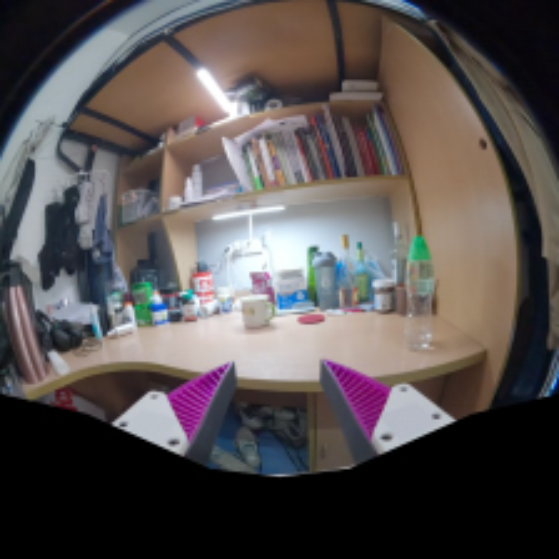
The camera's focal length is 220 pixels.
Prompt: How far do you reckon the green cap located at (420, 248) is from the white mug located at (255, 310), in millimeters?
Response: 501 millimeters

Prompt: What's the camera's distance to the wooden desk located at (263, 358), in millimeters?
Response: Maybe 450 millimeters.

Prompt: camera to the surface at (208, 223) distance pls
(Unit: millimeters)
Response: The camera is 1180 millimeters from the surface at (208, 223).

Prompt: What's the distance to the surface at (400, 173) from the camera position, in millimeters?
Response: 614 millimeters from the camera.

